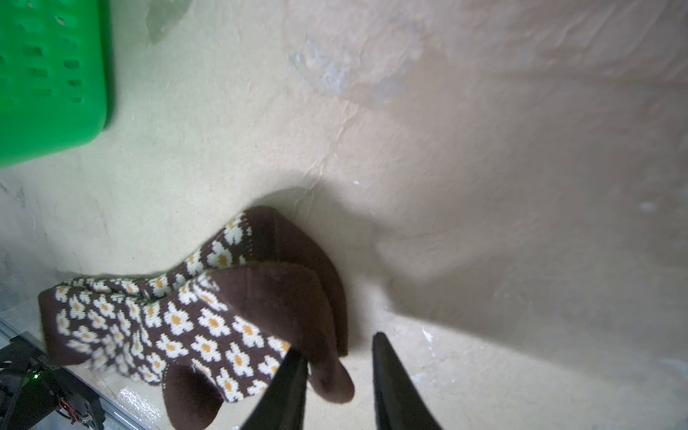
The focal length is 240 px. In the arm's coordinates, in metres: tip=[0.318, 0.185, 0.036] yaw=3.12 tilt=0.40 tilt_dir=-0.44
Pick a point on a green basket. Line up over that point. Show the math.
Green basket: pixel (53, 99)
Spot straight below the gripper: (341, 350)
Offset right in the picture: about -0.129 m
Offset up in the picture: about 0.088 m
Picture right, in the arm's axes = (cos(yaw), sin(yaw)) = (cos(3.12), sin(3.12)) = (-1.000, 0.022)
Picture up, in the arm's axes = (-sin(yaw), cos(yaw)) = (-0.022, -1.000)
Move = offset right * picture right + offset up * picture up = -0.129 * (-1.000, 0.022) + 0.088 * (-0.022, -1.000) = (0.127, -0.091) m
New position = tip + move = (0.318, 0.185) + (0.127, -0.091) = (0.445, 0.094) m
Length of the move = sqrt(0.127^2 + (-0.091)^2) = 0.156 m
Already lined up (within 0.02 m)? 0.156 >= 0.02, so no
